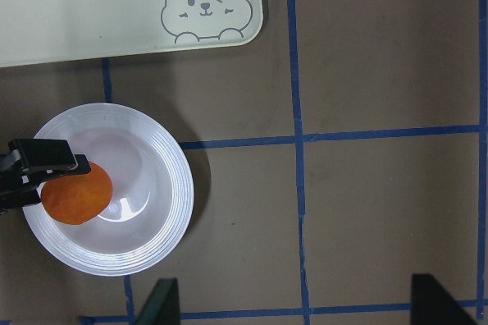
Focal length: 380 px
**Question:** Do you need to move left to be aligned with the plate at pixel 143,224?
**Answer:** Yes

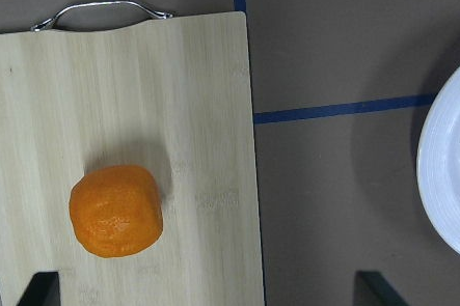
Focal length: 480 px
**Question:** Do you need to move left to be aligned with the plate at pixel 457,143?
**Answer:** No

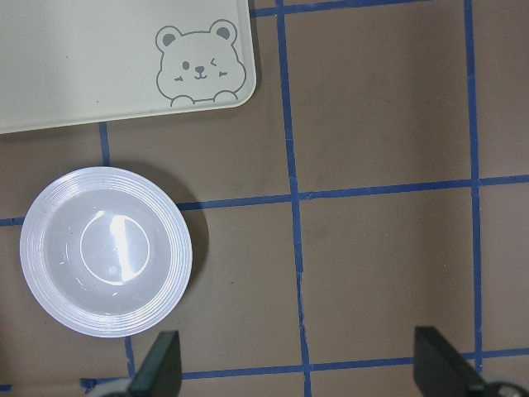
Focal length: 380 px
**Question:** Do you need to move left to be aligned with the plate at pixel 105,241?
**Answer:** Yes

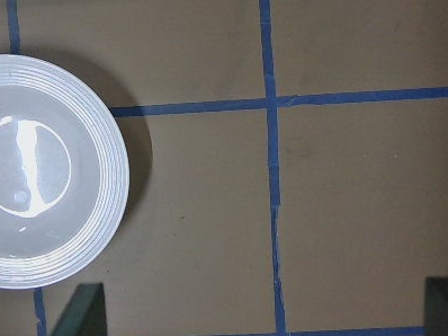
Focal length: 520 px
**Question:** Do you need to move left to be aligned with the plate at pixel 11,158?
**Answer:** Yes

